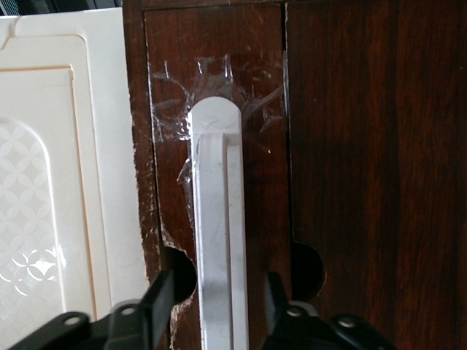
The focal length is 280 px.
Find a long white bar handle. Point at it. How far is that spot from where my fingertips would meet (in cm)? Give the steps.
Where the fingertips would meet: pixel (214, 269), depth ≈ 16.3 cm
Long white bar handle: pixel (214, 118), depth ≈ 16.1 cm
Ahead = object depth - fingertip depth = 16.1 - 16.3 = -0.2 cm
Right of the fingertips ≈ 0.0 cm
Down from the fingertips ≈ -8.7 cm
Distance = √(ahead² + right² + down²) = √((-0.2)² + 0.0² + (-8.7)²) = 8.7 cm
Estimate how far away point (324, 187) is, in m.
0.177
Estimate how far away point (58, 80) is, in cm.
18.3
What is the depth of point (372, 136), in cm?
17.3
